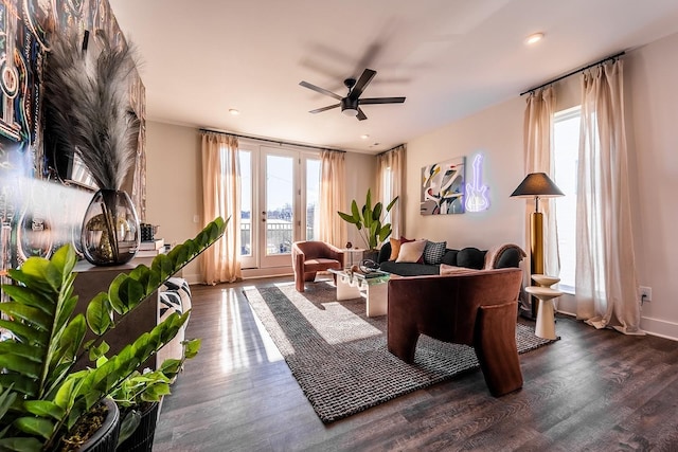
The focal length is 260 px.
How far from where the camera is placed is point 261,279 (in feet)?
15.0

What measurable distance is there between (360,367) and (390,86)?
9.41ft

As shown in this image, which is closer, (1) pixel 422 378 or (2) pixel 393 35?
(1) pixel 422 378

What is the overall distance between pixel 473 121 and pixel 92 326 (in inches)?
175

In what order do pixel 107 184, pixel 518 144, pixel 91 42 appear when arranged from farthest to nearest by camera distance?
pixel 518 144 → pixel 91 42 → pixel 107 184

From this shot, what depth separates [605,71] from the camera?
8.17 ft

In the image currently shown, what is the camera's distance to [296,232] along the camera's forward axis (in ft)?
16.7

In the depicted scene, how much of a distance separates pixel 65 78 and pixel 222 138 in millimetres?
3522

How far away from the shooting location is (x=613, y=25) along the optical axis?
209 cm

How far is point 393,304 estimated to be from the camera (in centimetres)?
186

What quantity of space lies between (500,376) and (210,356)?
1.95m

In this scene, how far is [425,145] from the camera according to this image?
4660 mm

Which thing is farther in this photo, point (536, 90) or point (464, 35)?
point (536, 90)

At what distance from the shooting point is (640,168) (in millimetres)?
2379

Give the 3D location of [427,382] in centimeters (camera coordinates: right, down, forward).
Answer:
(54, 96, 162)

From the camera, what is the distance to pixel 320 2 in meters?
1.88

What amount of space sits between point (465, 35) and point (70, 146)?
9.00 feet

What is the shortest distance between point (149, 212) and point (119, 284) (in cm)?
426

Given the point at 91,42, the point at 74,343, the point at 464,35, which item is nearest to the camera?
the point at 74,343

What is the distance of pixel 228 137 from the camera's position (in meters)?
4.40

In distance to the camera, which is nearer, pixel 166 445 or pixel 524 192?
pixel 166 445

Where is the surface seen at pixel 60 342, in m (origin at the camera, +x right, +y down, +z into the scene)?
(-0.52, 0.22, 0.50)

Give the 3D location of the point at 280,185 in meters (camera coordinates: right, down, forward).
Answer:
(-1.11, -0.76, 4.98)
